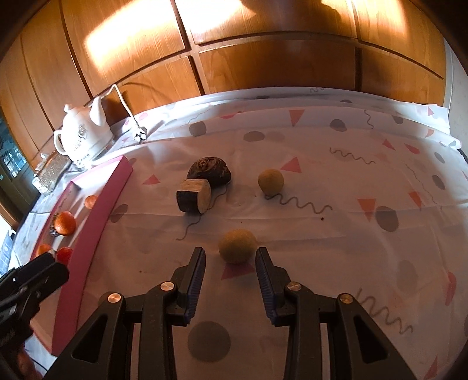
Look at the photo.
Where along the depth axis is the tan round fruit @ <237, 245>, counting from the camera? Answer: Around 12.7 centimeters.
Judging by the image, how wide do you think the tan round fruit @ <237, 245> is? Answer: 2.9 centimeters wide.
